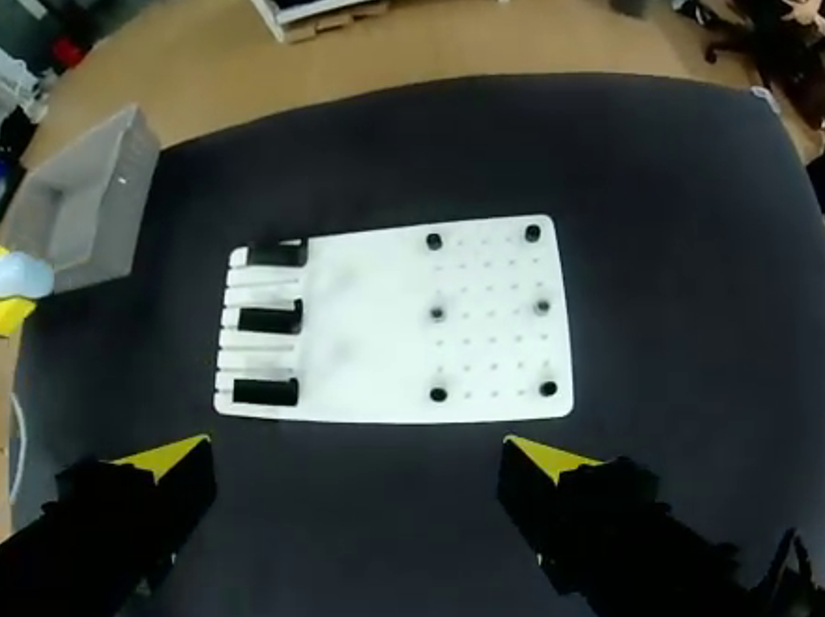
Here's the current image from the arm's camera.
Considering the gripper fingers open to 400 mm, is the board at (380,335) narrow enough to fit between them?
Answer: yes
quick one: does the box at (88,195) move right or left to get to the stands at (264,318)?
Answer: right
hey, in this photo is the board at (380,335) on the left or right side of the box at (88,195)?
Answer: right
If a person carried the box at (88,195) to the board at (380,335), would they be moving it farther from the camera or closer to the camera?
Answer: closer
